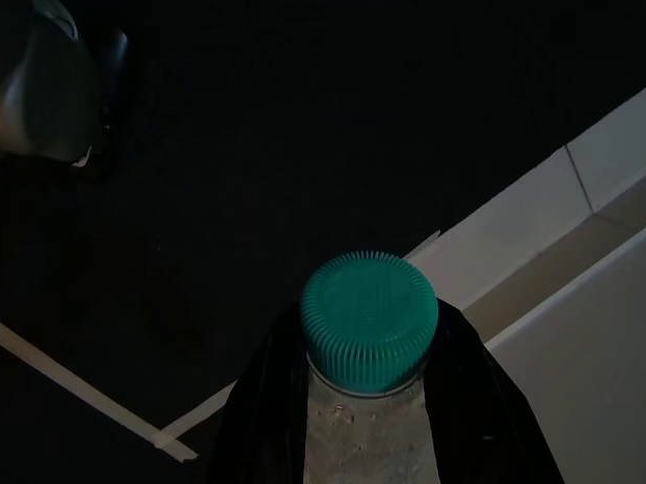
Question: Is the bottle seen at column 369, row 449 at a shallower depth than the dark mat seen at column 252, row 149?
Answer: Yes

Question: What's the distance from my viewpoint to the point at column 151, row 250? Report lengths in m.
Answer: It's about 0.547 m away.

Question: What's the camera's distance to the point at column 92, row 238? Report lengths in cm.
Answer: It's about 53.0 cm away.

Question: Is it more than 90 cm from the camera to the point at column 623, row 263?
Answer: No

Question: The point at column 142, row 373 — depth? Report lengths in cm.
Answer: The depth is 60.0 cm.

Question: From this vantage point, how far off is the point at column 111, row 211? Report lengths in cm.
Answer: Estimated at 52.3 cm.

